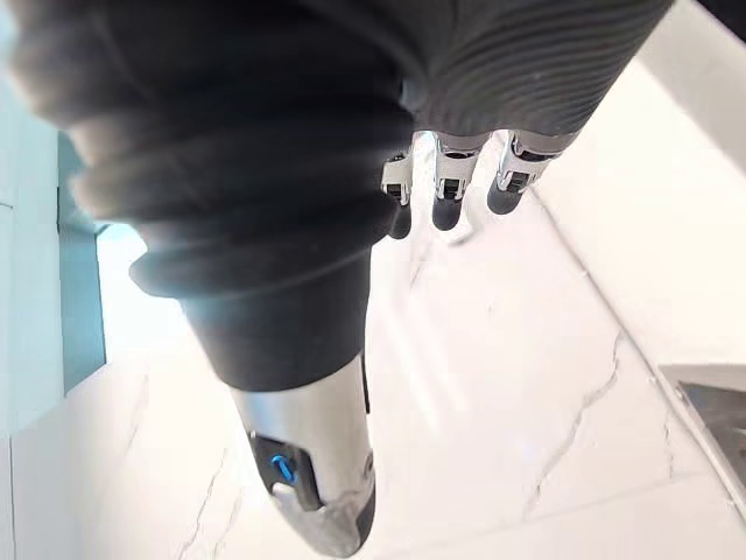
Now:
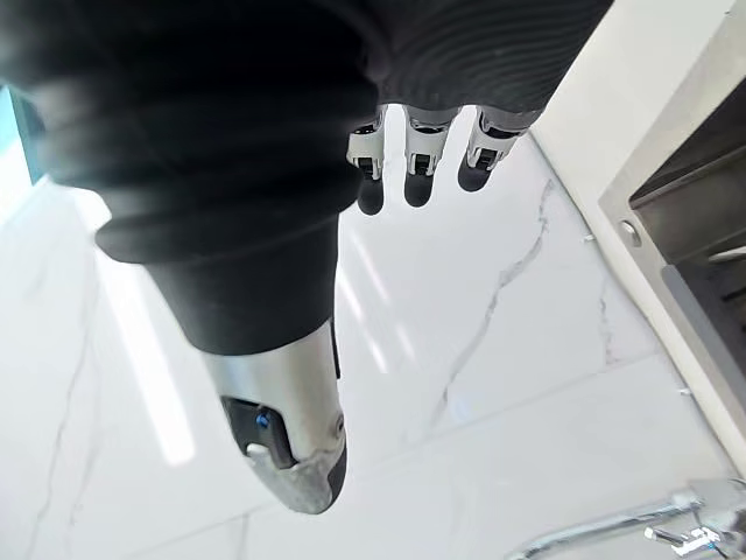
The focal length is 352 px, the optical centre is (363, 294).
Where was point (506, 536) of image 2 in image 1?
out of view
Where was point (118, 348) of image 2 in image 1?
hidden
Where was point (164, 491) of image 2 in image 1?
hidden
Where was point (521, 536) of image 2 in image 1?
out of view
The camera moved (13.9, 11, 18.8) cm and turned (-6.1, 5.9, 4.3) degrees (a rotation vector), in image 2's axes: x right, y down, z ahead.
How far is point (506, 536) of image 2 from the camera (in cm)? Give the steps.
Match in image 1: out of view, so can't triangulate
Estimated depth ~ 40.1 cm
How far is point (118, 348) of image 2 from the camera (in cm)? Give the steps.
Match in image 1: hidden, so can't triangulate
Estimated depth ~ 55.5 cm
